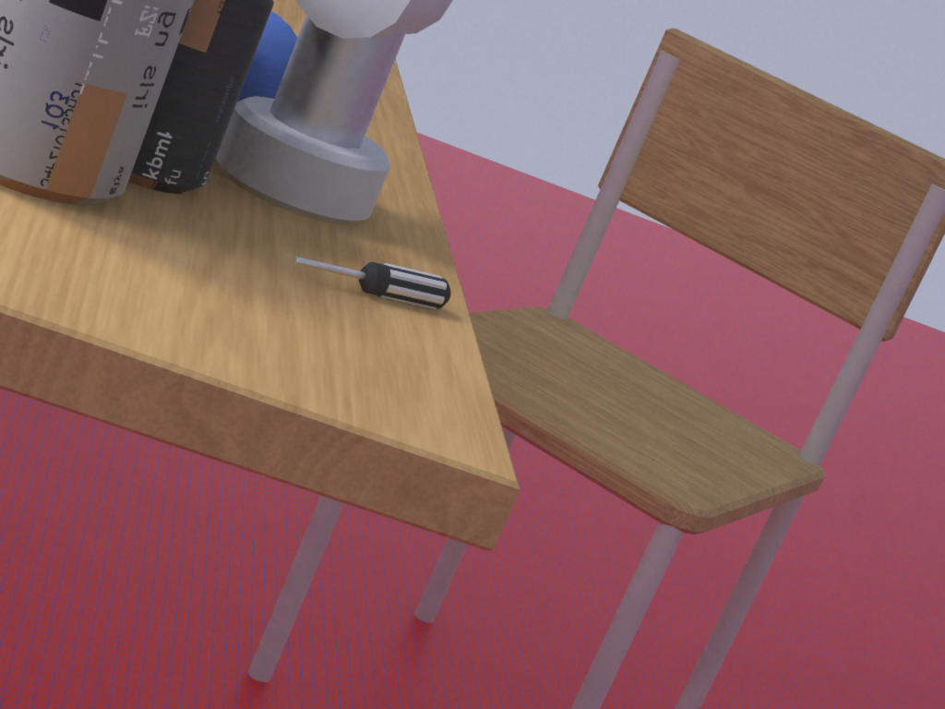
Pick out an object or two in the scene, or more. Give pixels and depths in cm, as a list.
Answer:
- screwdriver (393,282): 87.9 cm

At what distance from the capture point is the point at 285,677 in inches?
93.07

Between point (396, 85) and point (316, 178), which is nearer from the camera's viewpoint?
point (316, 178)

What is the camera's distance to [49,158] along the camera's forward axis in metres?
0.811

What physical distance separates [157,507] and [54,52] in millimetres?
1908

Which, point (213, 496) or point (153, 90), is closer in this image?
point (153, 90)

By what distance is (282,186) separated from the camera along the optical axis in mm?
952

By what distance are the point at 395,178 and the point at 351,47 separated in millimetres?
171

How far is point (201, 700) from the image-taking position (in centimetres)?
223.6

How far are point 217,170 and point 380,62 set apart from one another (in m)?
0.098

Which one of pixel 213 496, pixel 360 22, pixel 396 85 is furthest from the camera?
pixel 213 496

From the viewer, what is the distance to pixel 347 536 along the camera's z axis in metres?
2.817

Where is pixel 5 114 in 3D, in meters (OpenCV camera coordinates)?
(-0.189, -0.097, 0.804)

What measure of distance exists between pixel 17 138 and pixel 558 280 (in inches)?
153.63

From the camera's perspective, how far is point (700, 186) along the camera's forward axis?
2.432m

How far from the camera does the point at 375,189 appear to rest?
0.978 metres

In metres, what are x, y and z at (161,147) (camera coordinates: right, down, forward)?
(-0.140, -0.093, 0.887)

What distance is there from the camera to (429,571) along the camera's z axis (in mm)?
2818
